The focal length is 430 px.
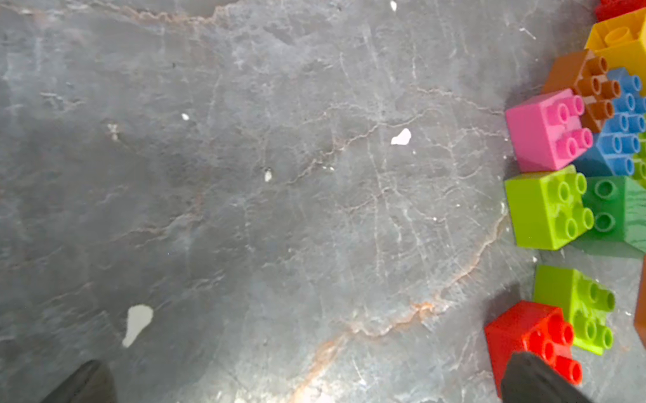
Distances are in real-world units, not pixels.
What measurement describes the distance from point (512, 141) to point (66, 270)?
203 mm

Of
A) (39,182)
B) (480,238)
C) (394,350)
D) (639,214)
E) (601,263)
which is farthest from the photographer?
(601,263)

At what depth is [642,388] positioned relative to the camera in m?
0.290

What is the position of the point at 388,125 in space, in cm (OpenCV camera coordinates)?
(2.7, -3.0, 17.5)

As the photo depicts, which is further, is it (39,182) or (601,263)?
(601,263)

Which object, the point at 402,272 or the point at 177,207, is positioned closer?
the point at 177,207

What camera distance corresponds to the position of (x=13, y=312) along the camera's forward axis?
0.346 feet

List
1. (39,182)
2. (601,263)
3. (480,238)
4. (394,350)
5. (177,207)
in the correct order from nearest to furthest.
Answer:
(39,182) < (177,207) < (394,350) < (480,238) < (601,263)

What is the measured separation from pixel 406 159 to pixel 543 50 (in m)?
0.129

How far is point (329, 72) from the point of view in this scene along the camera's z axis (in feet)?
0.519

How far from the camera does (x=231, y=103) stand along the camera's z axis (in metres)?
0.136

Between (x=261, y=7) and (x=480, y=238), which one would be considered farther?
(x=480, y=238)

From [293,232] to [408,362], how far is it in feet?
0.233

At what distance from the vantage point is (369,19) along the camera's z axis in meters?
0.170

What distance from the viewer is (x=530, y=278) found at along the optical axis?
0.748 feet

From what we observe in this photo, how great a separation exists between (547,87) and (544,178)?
65mm

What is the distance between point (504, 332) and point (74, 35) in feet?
0.641

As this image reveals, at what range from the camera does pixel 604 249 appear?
0.788 ft

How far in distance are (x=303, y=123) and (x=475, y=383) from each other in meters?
0.133

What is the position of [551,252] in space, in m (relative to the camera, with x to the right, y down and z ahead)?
(0.120, 0.024, 0.239)

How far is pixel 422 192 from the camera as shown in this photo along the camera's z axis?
0.185m

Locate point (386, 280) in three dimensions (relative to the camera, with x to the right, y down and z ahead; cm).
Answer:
(2.4, 2.8, 17.3)

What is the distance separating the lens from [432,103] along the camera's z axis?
7.47 inches
